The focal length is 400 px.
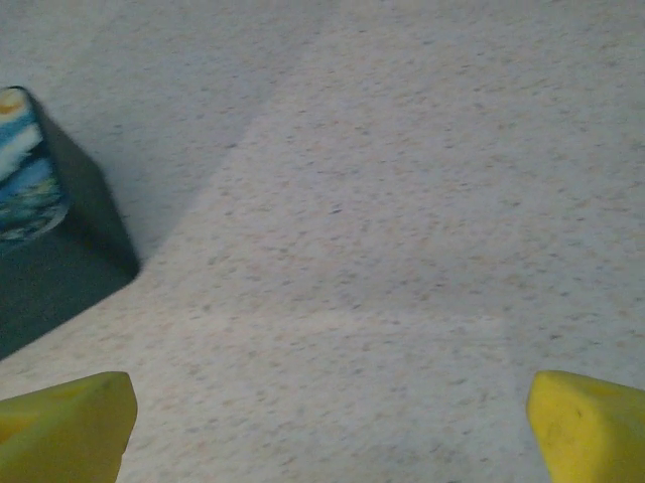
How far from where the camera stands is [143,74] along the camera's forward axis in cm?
35.6

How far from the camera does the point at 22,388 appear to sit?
0.233m

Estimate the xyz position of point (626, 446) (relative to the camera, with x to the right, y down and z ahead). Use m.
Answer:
(0.050, 0.033, 0.065)

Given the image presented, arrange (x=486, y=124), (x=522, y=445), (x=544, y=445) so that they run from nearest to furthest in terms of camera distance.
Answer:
(x=544, y=445) → (x=522, y=445) → (x=486, y=124)

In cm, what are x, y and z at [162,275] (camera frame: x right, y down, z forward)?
(-10.5, 1.9, 25.7)

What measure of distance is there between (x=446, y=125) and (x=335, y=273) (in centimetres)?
13.8

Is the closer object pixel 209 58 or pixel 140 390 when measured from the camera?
pixel 140 390

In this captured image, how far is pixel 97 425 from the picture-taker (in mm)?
81

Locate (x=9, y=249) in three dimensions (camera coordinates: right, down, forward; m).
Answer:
(-0.152, 0.002, 0.188)

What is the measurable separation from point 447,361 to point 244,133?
0.218 metres

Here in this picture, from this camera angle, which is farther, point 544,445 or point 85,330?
point 85,330

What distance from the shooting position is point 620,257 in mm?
222

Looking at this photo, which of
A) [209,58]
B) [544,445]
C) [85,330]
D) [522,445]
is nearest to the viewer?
[544,445]

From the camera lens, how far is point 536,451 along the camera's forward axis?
0.185 metres

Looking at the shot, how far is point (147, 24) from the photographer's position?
0.393 meters

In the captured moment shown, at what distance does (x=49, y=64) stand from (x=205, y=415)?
38.0 centimetres

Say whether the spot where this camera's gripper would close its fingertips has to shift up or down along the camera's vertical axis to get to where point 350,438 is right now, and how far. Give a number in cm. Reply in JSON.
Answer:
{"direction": "down", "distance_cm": 6.3}

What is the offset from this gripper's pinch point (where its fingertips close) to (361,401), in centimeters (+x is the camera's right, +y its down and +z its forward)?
(1.8, 4.7, 11.2)

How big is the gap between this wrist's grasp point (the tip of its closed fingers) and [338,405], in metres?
0.123

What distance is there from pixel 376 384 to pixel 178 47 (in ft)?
1.139

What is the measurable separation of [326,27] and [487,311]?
28.3cm

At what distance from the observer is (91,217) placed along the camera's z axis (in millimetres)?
217

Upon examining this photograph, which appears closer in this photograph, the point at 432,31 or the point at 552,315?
the point at 552,315

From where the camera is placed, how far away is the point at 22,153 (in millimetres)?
217

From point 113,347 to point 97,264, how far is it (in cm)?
5.3

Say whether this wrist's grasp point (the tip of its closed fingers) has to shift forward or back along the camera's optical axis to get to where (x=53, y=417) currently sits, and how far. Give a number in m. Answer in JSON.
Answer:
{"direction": "back", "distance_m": 0.022}

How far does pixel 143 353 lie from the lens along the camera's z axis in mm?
233
